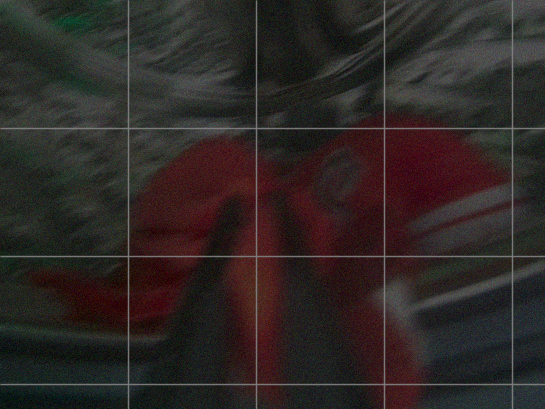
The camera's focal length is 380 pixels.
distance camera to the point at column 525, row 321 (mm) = 145
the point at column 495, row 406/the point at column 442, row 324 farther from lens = point at column 442, row 324
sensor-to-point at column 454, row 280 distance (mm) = 164
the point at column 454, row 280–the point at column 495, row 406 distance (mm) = 48
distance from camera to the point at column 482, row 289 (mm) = 156
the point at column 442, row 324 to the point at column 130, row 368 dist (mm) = 127
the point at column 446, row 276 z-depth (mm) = 167
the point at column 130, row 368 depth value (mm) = 152
